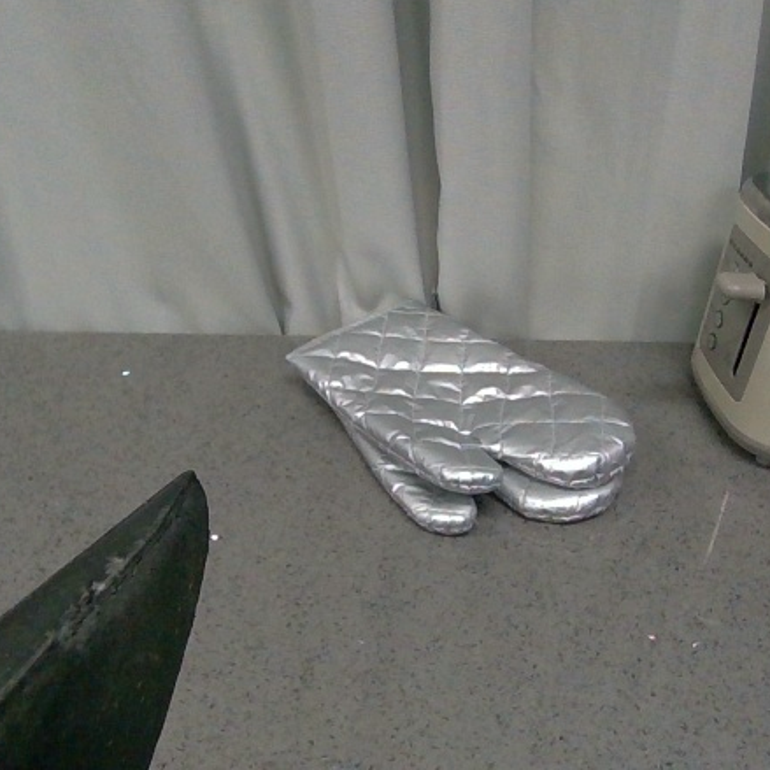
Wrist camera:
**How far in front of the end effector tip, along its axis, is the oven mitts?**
14.7 inches

